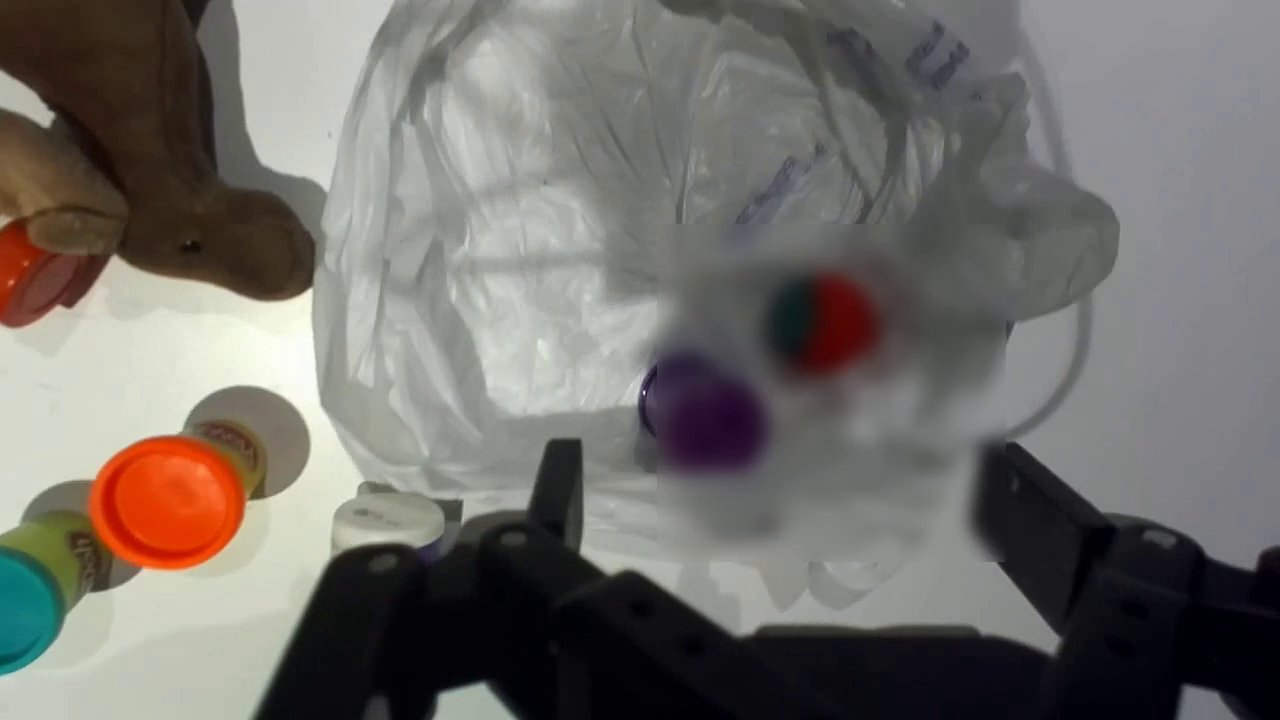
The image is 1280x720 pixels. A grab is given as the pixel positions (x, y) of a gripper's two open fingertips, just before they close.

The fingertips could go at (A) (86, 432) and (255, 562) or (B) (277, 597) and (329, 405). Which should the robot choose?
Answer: A

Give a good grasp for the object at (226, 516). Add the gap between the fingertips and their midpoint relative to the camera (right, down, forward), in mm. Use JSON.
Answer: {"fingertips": [[120, 417], [267, 535]], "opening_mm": 73, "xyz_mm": [-183, 47, 301]}

